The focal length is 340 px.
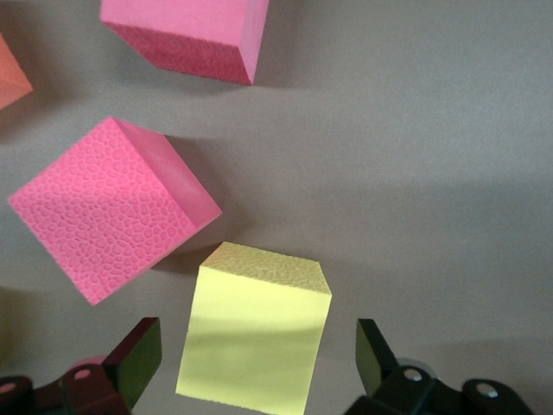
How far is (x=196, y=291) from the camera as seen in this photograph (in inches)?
5.80

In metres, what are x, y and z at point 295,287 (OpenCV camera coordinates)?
(0.007, 0.033, 0.147)

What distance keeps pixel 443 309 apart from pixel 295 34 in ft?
0.624

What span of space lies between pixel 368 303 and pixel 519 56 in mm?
170

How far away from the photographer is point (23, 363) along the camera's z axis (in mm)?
218

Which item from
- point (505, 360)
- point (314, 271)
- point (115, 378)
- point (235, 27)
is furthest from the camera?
point (505, 360)

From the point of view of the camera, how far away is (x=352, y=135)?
7.81 inches

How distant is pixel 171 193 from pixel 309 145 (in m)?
0.091

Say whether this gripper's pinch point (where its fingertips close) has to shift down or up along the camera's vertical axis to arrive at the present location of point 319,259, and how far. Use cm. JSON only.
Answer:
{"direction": "up", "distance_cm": 3.2}

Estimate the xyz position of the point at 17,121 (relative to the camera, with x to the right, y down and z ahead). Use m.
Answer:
(-0.158, -0.054, 0.201)

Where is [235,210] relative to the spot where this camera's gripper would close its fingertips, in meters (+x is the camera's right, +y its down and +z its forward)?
(-0.016, -0.063, 0.040)

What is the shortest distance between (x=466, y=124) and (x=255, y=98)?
0.125 meters

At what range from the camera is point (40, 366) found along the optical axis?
0.218 metres

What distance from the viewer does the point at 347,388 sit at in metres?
0.216

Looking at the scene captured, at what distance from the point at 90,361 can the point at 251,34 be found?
0.723 feet

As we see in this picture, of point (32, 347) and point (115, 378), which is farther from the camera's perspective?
point (32, 347)

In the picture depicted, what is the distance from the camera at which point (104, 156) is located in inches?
5.54

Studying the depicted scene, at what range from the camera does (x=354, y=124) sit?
198 millimetres

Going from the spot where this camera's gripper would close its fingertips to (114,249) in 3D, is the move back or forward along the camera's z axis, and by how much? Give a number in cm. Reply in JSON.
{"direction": "back", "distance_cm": 2.0}

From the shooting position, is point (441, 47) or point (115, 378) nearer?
point (115, 378)

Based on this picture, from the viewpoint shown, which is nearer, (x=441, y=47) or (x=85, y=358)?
(x=441, y=47)

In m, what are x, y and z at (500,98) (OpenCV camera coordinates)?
(0.130, -0.066, 0.195)

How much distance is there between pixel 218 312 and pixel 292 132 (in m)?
0.110

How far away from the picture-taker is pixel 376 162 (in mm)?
200

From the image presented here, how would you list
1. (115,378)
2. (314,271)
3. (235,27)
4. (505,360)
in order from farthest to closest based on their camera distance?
1. (505,360)
2. (314,271)
3. (235,27)
4. (115,378)

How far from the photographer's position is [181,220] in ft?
0.469

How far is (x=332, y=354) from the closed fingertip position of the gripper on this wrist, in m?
0.072
